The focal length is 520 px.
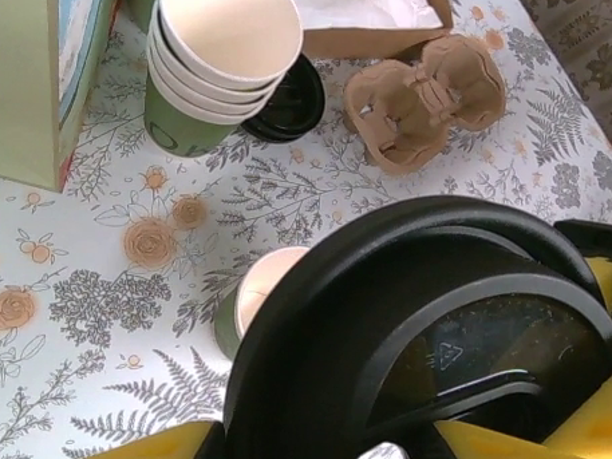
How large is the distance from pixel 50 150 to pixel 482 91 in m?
0.45

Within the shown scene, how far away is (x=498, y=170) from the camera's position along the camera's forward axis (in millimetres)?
607

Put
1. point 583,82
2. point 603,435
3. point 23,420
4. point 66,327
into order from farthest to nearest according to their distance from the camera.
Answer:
1. point 583,82
2. point 66,327
3. point 23,420
4. point 603,435

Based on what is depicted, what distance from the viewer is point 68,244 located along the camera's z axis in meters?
0.39

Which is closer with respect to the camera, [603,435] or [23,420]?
[603,435]

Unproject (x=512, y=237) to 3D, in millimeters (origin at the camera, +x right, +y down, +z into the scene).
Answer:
(40, 2, 100)

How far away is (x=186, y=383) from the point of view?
1.304 feet

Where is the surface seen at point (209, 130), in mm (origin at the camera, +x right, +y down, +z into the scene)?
(-68, -70, 373)

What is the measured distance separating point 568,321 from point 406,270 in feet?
0.12

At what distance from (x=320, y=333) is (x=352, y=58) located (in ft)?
1.67

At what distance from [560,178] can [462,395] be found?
63.7 centimetres

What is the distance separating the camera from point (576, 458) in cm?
7.1

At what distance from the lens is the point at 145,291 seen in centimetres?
40.4

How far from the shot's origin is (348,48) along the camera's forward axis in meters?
0.53

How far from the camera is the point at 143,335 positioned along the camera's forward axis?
15.53 inches

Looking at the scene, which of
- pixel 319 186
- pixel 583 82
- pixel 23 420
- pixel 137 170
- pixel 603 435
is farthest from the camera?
pixel 583 82

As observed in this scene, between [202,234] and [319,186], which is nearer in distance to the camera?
[202,234]

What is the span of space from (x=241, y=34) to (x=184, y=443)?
0.34 m

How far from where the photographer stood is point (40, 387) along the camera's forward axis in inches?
14.05

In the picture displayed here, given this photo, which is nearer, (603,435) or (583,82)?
(603,435)

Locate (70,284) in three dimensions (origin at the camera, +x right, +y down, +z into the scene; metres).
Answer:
(-0.173, 0.040, 0.383)

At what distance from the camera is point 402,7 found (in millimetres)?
540

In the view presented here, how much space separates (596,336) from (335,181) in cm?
41.5
